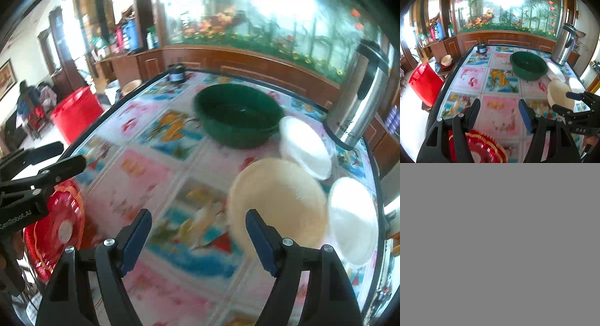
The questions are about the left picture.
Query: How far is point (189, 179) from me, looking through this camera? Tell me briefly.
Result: Point (189, 179) sits 24.0 cm from the camera.
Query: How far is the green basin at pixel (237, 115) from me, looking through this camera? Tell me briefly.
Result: The green basin at pixel (237, 115) sits 32.4 cm from the camera.
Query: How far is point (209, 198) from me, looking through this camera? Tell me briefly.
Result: Point (209, 198) sits 22.2 cm from the camera.
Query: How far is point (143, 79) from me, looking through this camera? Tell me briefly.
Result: Point (143, 79) sits 122.1 cm from the camera.
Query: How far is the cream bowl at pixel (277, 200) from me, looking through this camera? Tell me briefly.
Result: The cream bowl at pixel (277, 200) sits 20.9 cm from the camera.
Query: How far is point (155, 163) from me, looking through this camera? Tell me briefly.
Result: Point (155, 163) sits 26.2 cm from the camera.
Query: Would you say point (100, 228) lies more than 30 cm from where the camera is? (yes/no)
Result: no
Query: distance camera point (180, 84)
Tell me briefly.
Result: The z-distance from the camera to point (180, 84) is 43.9 cm.
